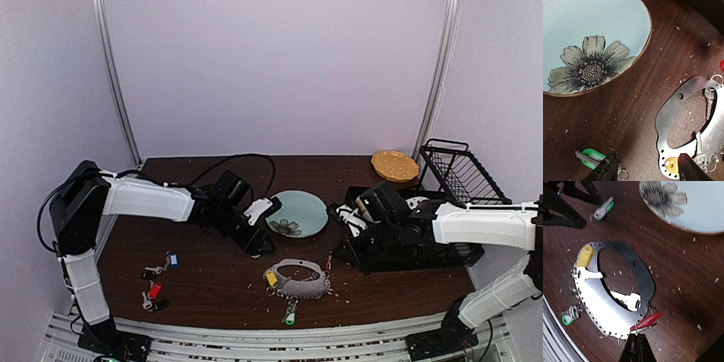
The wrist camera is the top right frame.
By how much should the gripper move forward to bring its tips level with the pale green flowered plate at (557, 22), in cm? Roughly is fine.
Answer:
Approx. 9 centimeters
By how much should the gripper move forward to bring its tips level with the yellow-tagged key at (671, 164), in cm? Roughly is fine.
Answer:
Approx. 3 centimeters
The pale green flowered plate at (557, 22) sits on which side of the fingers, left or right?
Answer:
Left
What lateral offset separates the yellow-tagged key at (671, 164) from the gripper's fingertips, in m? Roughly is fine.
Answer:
Right 0.03 meters
